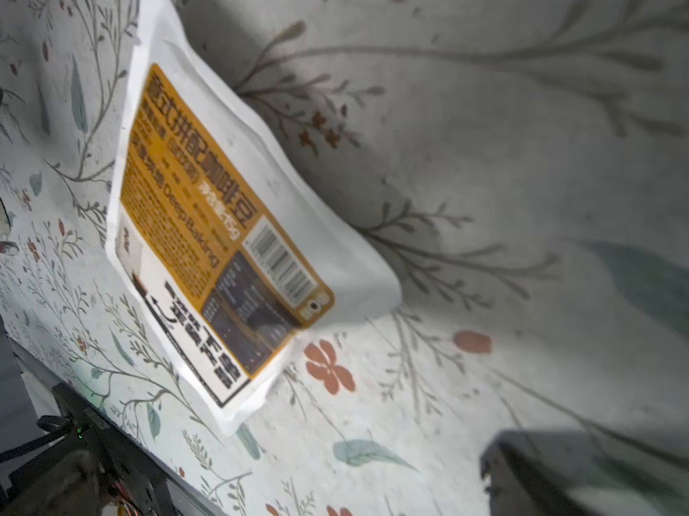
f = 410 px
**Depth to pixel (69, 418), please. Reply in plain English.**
About 0.348 m.

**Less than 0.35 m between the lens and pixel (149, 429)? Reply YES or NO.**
YES

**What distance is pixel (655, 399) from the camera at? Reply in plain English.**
Depth: 0.079 m.

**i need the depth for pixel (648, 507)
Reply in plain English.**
Roughly 0.087 m.

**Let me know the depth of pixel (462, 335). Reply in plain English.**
The camera is 0.097 m from pixel (462, 335).

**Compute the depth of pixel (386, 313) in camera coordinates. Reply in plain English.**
Depth: 0.106 m.

